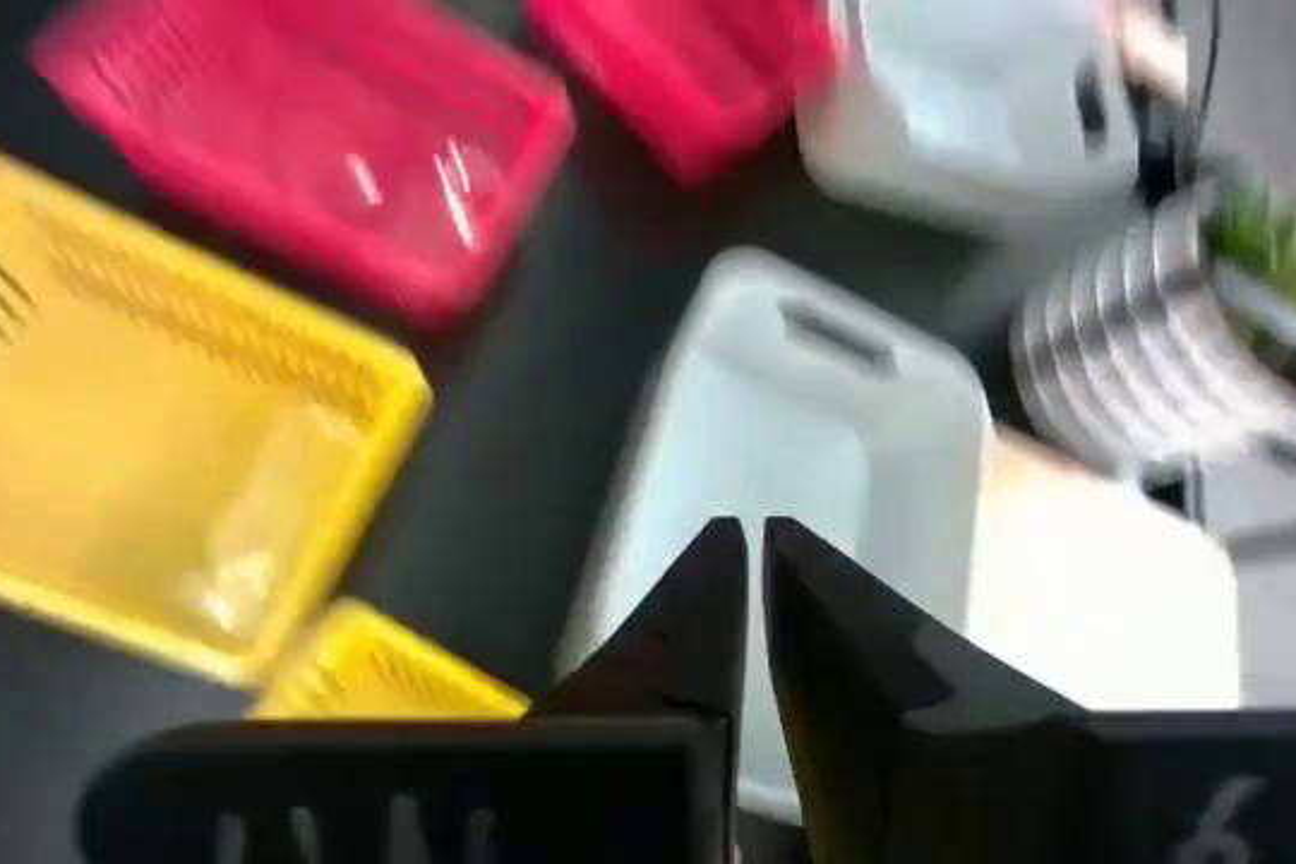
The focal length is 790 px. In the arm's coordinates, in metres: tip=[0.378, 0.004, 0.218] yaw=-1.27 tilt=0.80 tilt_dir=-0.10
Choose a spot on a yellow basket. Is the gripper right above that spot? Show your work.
Yellow basket: at (176, 421)
Going straight down, the gripper lands at: (509, 670)
Gap right in the picture ≈ -0.128 m
Gap up in the picture ≈ 0.081 m
Picture right, in the arm's axes = (cos(yaw), sin(yaw)) = (cos(-1.27), sin(-1.27)) = (0.296, -0.955)
Picture up, in the arm's axes = (-sin(yaw), cos(yaw)) = (0.955, 0.296)
Move = gap right · picture right + gap up · picture up = -0.128 · (0.296, -0.955) + 0.081 · (0.955, 0.296) = (0.039, 0.146) m
New position = tip + move = (0.378, 0.004) + (0.039, 0.146) = (0.417, 0.150) m
Distance to move = √(0.039² + 0.146²) = 0.151 m
Lined up (within 0.02 m)? 0.151 ≥ 0.02, so no
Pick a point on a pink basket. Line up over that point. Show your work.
Pink basket: at (334, 121)
Going straight down, the gripper lands at: (509, 670)
Gap right in the picture ≈ -0.098 m
Gap up in the picture ≈ 0.223 m
Picture right, in the arm's axes = (cos(yaw), sin(yaw)) = (cos(-1.27), sin(-1.27)) = (0.296, -0.955)
Picture up, in the arm's axes = (-sin(yaw), cos(yaw)) = (0.955, 0.296)
Move = gap right · picture right + gap up · picture up = -0.098 · (0.296, -0.955) + 0.223 · (0.955, 0.296) = (0.184, 0.160) m
New position = tip + move = (0.378, 0.004) + (0.184, 0.160) = (0.562, 0.164) m
Distance to move = √(0.184² + 0.160²) = 0.244 m
Lined up before the move (within 0.02 m)? 0.244 ≥ 0.02, so no
